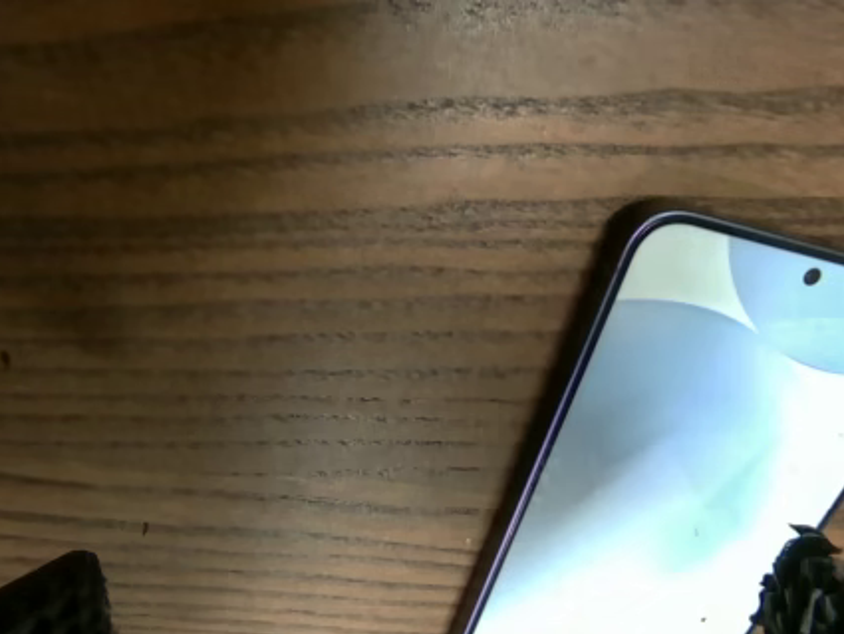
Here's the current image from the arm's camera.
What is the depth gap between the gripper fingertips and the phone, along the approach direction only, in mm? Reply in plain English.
Approx. 42mm.
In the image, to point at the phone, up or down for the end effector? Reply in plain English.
Direction: up.
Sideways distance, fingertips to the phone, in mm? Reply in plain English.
It comes to 66mm right.
